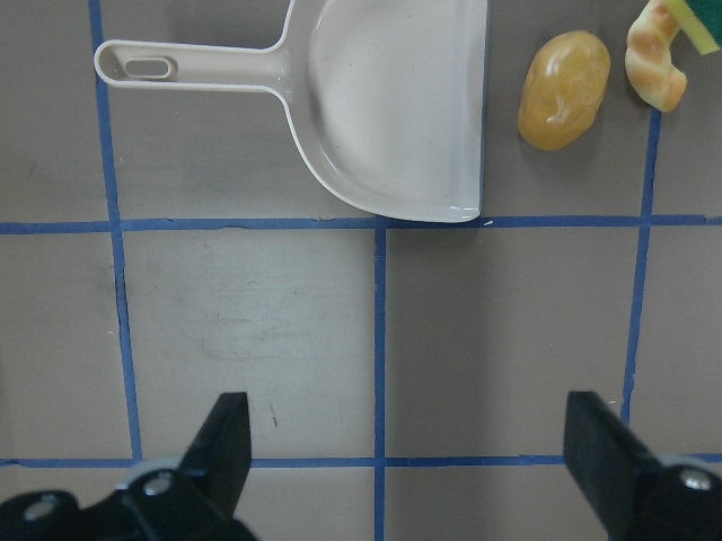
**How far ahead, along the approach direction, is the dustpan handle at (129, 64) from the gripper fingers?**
25.2 centimetres

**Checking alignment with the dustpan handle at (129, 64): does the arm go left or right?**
left

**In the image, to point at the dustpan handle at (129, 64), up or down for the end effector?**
up

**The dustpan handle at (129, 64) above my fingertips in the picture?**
yes

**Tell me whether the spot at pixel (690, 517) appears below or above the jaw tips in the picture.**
below

